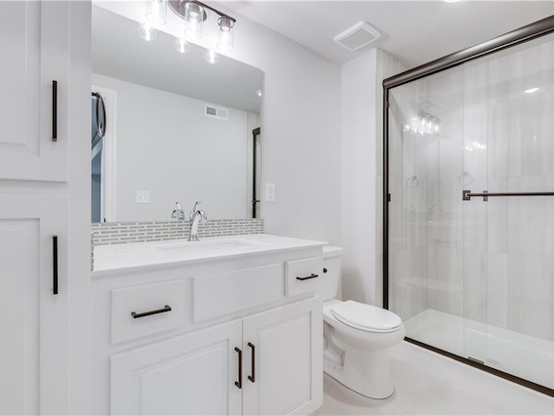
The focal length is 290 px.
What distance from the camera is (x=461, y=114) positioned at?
2.35m

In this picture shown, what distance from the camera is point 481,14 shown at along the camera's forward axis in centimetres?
190

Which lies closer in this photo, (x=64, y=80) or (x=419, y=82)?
(x=64, y=80)

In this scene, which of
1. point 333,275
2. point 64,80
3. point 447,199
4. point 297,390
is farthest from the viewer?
point 447,199

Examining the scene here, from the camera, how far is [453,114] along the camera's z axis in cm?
238

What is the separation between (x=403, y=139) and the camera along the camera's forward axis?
8.02ft

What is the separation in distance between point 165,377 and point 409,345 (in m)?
2.01

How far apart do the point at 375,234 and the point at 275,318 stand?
4.44 feet

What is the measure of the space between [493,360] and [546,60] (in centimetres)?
216

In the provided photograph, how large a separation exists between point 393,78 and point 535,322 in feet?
7.07

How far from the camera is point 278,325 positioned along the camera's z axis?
1236 millimetres

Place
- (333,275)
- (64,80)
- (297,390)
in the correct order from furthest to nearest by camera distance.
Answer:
(333,275) → (297,390) → (64,80)

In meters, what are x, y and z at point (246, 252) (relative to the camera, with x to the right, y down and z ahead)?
(-0.12, 0.17, 1.12)

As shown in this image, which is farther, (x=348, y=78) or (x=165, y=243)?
(x=348, y=78)

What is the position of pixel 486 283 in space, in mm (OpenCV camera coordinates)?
(1726, 626, 2374)

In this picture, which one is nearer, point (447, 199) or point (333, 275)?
point (333, 275)

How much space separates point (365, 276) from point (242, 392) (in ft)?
4.96

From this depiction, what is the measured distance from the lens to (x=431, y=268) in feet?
8.45

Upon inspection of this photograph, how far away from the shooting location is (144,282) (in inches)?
34.8

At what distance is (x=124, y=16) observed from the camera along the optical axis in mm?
1407

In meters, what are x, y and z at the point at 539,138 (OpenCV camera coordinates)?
(1.92, -0.51, 2.11)

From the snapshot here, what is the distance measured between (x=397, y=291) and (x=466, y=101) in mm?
1667

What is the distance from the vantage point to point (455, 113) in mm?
2372
